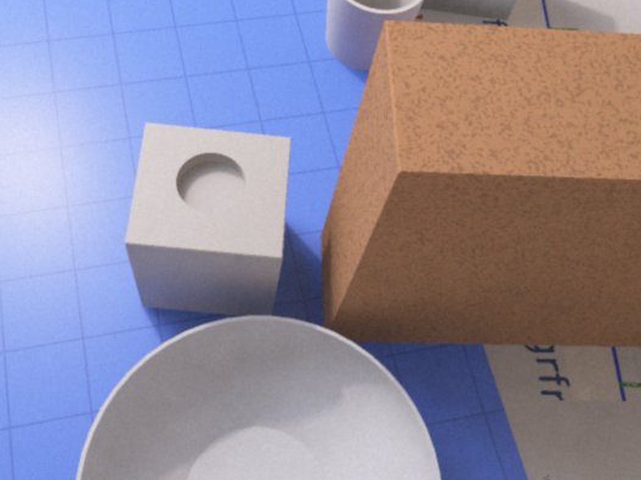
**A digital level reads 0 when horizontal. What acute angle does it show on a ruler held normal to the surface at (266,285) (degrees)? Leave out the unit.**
0

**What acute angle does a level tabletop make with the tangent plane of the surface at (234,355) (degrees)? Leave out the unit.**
48

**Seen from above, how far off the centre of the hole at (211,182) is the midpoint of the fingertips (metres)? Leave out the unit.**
0.146

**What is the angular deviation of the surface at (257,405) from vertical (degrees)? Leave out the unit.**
63

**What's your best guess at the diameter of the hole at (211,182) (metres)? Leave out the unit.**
0.030

